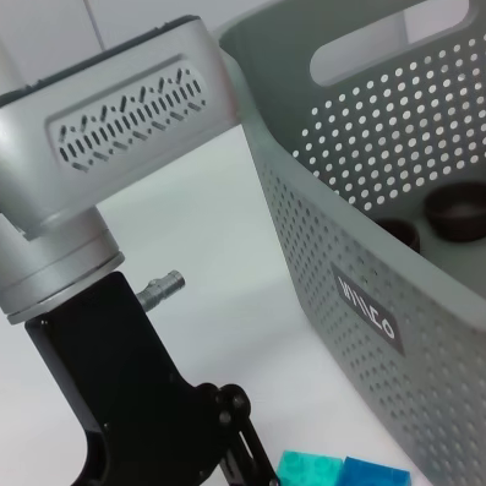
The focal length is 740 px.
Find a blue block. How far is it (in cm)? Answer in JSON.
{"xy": [375, 482], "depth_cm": 35.1}
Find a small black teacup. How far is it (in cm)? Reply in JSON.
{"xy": [463, 207], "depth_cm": 49.2}
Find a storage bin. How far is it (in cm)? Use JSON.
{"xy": [359, 196], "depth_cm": 49.3}
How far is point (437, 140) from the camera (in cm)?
49.3
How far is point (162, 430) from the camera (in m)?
0.31
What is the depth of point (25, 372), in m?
0.53
